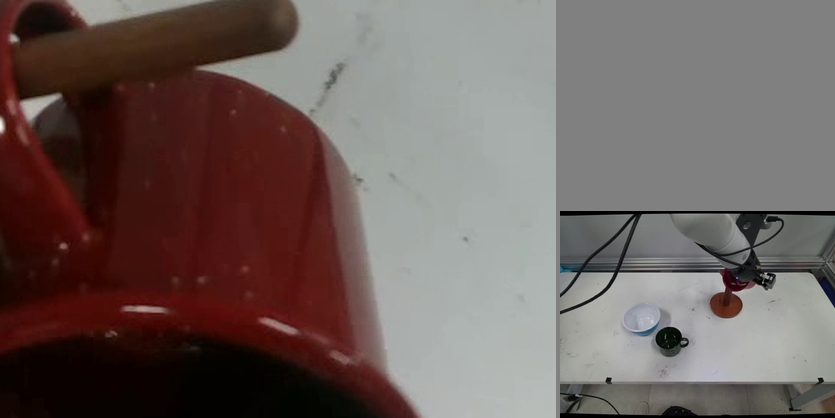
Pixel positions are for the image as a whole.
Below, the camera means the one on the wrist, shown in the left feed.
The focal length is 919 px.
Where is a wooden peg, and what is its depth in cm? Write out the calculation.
Position in the image: (154, 40)
Endpoints: (15, 75), (297, 16)
Apparent size = √((297 - 15)² + (75 - 16)²) = 288 px
Real size ≈ 4.6 cm
Distance = focal length × real size / apparent size = 919 × 4.6 / 288 = 14.7 cm
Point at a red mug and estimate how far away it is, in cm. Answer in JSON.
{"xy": [206, 224], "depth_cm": 15.8}
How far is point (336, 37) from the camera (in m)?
0.507
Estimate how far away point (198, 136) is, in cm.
17.7
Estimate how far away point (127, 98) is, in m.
0.180
